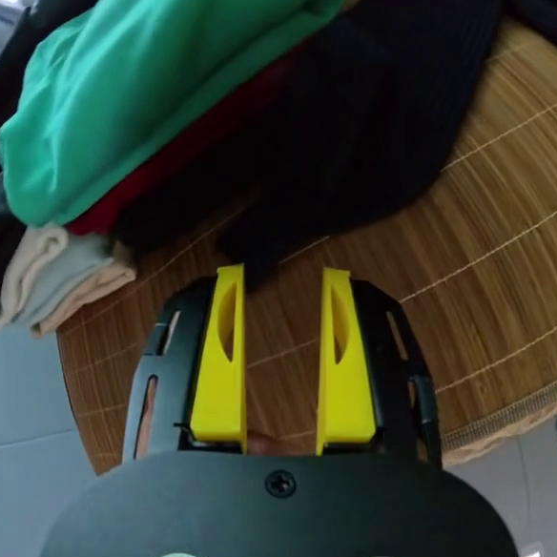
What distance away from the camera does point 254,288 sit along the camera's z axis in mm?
271

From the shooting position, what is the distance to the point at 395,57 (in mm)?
234

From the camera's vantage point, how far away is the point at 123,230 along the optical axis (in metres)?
0.28

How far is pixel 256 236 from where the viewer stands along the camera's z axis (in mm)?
288

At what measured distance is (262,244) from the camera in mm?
281
